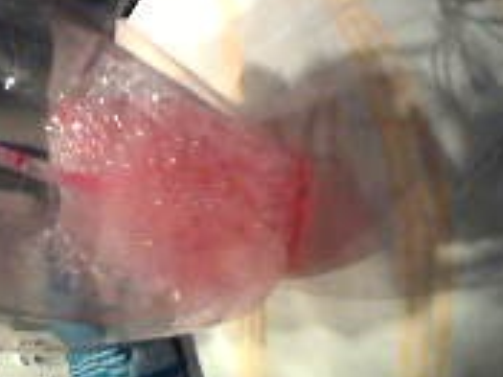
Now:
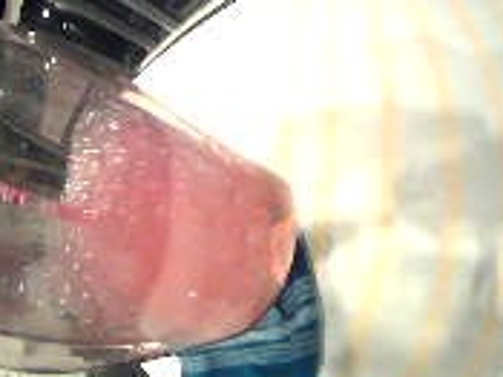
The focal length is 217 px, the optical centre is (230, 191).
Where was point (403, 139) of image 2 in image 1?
[256, 14]
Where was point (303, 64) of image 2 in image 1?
[162, 24]
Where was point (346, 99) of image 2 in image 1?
[191, 24]
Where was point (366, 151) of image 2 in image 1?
[209, 62]
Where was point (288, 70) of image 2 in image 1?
[152, 38]
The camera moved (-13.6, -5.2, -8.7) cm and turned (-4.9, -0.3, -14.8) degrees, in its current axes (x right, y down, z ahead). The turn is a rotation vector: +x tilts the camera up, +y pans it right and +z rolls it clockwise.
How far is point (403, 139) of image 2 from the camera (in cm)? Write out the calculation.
Match in image 1: (256, 14)
Lens distortion: too large to triangulate
Estimated depth ≈ 18.3 cm
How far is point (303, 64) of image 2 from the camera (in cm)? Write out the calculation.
Match in image 1: (162, 24)
Lens distortion: too large to triangulate
Estimated depth ≈ 29.1 cm
